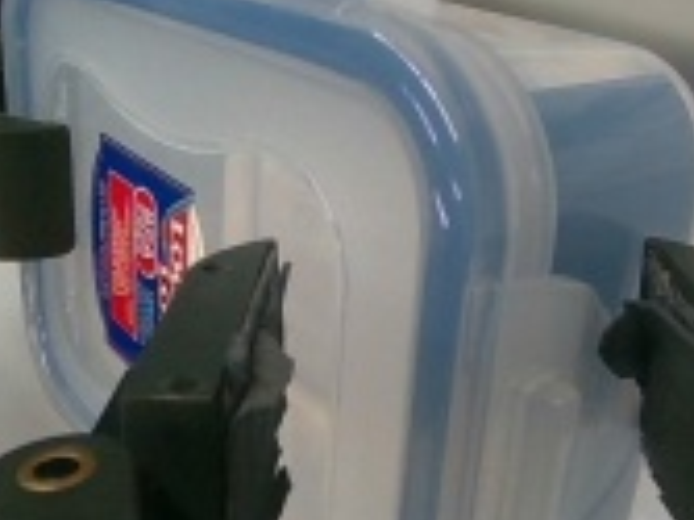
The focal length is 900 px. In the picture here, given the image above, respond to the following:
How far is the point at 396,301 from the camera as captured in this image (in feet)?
0.290

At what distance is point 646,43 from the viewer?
9.75 inches

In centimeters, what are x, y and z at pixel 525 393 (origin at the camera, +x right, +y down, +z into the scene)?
(1.8, 1.4, 9.1)

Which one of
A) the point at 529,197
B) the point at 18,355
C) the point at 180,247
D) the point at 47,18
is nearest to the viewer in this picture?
the point at 529,197

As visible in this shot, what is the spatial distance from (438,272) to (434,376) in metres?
0.010

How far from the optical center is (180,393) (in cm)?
6.5

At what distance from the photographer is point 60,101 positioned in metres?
0.169

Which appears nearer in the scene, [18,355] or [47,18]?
[47,18]

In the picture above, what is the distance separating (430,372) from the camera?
0.086 m

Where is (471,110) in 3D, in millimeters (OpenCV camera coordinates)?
(11, -14, 82)

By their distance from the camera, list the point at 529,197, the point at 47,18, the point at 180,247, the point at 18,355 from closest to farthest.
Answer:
the point at 529,197 → the point at 180,247 → the point at 47,18 → the point at 18,355

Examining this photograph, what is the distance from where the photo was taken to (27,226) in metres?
0.149

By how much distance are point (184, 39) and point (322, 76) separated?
3.8 cm

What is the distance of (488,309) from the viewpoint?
84 millimetres

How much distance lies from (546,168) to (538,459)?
1.26 inches

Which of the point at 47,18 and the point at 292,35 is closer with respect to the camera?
the point at 292,35

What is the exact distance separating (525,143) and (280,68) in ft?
0.107

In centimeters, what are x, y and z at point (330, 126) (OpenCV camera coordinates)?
(-0.2, -1.4, 9.6)

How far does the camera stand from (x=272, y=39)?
103 mm

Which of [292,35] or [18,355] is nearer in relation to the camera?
[292,35]

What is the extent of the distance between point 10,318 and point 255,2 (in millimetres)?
291

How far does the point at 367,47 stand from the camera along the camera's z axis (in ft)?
0.291
